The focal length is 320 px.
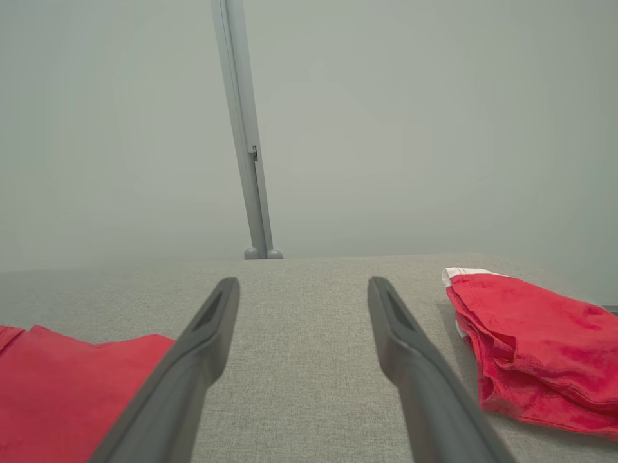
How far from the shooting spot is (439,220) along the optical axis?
76.6 centimetres

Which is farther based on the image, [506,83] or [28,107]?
[28,107]

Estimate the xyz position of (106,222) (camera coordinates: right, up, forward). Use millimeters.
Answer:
(-555, 25, 843)

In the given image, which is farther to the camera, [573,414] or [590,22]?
[590,22]

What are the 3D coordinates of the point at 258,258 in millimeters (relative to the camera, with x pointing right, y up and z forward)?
(-141, -72, 855)

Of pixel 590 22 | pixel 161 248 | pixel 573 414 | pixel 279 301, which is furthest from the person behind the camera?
pixel 161 248

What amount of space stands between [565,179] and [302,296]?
0.677 meters

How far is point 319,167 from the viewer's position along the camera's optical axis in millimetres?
743

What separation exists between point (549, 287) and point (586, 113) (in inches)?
18.83

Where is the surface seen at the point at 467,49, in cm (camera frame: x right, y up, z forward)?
(30.3, 35.0, 63.8)

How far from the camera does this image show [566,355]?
0.232 metres

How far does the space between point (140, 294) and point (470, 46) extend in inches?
28.78

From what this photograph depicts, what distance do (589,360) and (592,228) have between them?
68.1 centimetres

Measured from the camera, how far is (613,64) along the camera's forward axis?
62.2 cm

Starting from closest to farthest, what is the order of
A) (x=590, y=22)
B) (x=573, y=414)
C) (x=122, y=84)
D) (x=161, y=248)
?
(x=573, y=414) → (x=590, y=22) → (x=122, y=84) → (x=161, y=248)

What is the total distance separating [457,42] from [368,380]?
0.655m

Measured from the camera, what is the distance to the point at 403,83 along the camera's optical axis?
2.195 ft

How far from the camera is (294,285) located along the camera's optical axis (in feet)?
1.391

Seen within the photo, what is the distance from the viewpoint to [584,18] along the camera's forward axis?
601 mm

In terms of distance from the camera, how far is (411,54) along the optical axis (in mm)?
649

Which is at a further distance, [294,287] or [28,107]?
[28,107]

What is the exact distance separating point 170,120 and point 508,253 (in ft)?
2.823

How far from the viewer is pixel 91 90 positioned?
722mm
